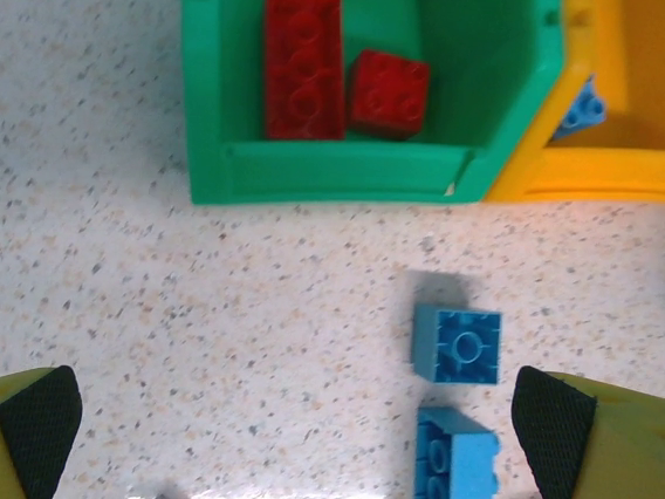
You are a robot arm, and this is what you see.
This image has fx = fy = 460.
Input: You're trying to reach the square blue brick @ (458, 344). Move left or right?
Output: right
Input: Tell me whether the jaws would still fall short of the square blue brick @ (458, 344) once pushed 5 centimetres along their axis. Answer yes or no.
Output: yes
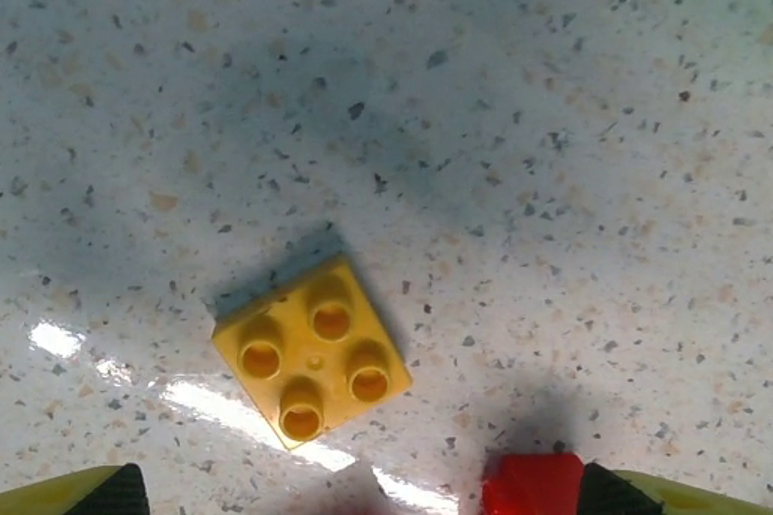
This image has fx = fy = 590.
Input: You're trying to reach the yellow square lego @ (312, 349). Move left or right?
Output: left
